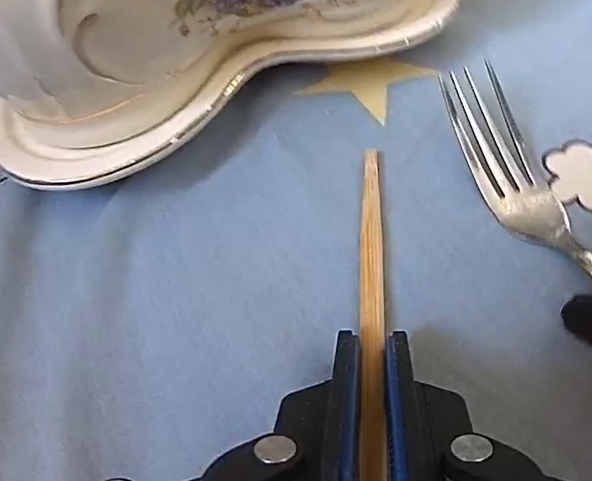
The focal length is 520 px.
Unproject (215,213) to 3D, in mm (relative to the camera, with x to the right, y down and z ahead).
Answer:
(-24, -8, 153)

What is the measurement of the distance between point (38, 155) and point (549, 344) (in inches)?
6.29

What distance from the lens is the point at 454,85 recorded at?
0.572ft

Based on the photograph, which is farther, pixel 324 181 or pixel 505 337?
pixel 324 181

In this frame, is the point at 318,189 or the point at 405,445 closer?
the point at 405,445

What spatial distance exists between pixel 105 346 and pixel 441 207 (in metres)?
0.105

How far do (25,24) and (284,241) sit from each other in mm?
90

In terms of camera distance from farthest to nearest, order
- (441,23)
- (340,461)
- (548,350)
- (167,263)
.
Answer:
(441,23) > (167,263) > (548,350) > (340,461)

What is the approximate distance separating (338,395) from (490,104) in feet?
0.406

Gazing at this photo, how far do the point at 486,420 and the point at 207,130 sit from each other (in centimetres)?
12.3

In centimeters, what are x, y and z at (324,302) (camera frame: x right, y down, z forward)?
(0.7, 1.6, 13.6)

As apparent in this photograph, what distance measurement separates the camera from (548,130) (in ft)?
0.536

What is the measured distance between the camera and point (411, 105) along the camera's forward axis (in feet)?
0.566

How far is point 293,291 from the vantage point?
13.8 cm

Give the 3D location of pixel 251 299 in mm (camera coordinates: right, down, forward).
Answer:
(-12, 16, 137)

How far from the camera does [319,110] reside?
6.77 inches

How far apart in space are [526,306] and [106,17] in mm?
130

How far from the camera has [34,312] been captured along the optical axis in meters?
0.137

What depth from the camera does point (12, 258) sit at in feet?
0.480

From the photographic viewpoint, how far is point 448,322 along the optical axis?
0.130 metres

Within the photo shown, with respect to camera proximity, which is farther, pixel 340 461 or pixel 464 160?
pixel 464 160

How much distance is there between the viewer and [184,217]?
152 millimetres

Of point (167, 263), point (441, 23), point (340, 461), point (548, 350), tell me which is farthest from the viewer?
point (441, 23)
